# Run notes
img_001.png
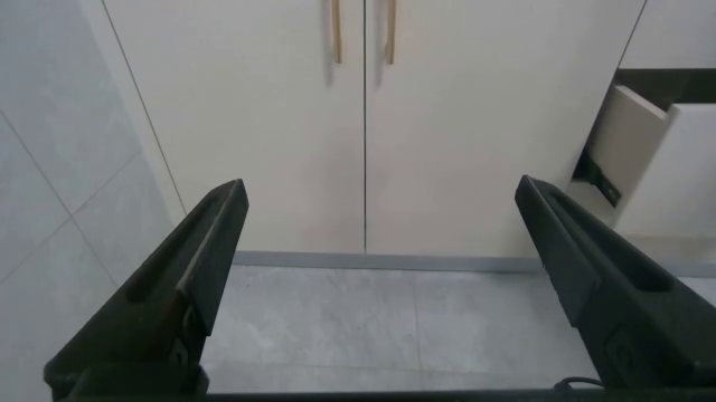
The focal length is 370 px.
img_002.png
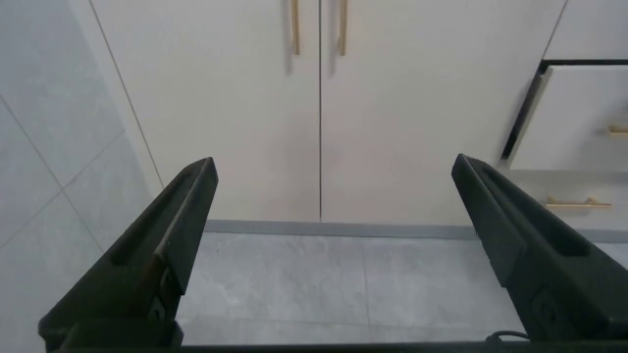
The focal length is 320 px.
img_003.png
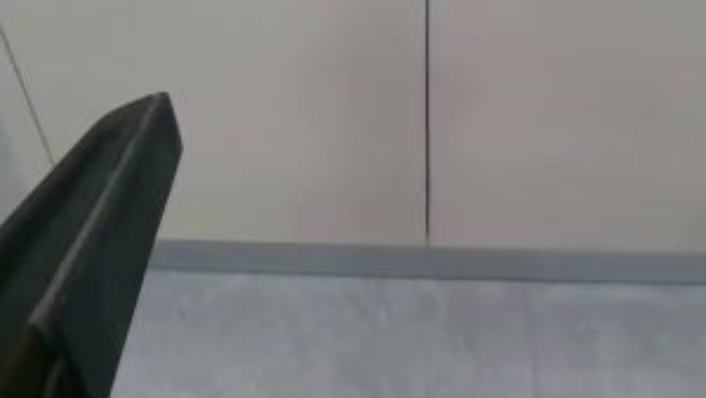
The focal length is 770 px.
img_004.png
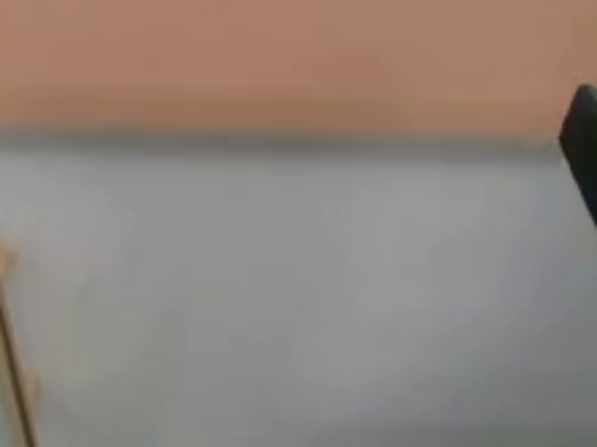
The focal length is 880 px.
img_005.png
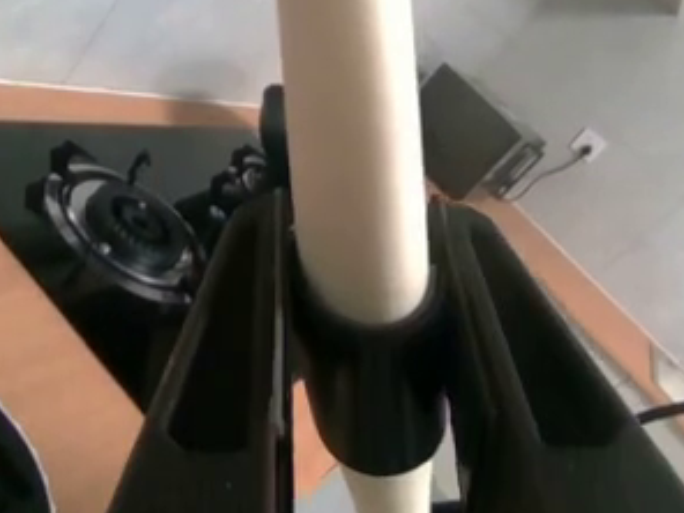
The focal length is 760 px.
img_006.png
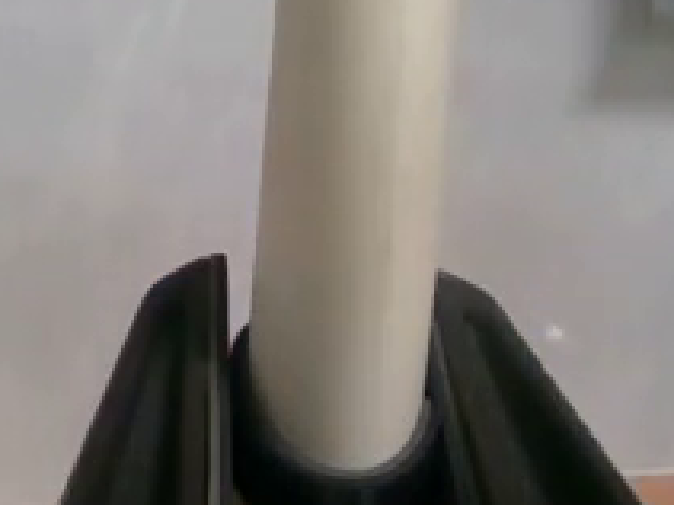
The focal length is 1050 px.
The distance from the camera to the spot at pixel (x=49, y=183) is 26 inches.
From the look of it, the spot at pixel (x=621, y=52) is 28 inches from the camera.
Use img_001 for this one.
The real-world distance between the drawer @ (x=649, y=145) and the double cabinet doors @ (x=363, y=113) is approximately 18 inches.
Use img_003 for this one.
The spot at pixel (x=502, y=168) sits 32 inches from the camera.
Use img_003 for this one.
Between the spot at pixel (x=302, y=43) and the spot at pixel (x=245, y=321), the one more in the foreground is the spot at pixel (x=302, y=43).
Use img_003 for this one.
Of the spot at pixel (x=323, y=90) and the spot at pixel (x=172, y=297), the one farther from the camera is the spot at pixel (x=172, y=297).
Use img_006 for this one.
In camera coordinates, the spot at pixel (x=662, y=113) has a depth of 29 inches.
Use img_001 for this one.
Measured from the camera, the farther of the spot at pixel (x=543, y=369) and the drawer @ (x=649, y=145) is the spot at pixel (x=543, y=369).
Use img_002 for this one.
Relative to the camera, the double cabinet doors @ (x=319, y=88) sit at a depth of 26 inches.
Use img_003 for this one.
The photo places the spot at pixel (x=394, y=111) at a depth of 31 inches.
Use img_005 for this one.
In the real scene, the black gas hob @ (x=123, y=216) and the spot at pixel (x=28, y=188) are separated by 4 inches, point to point.
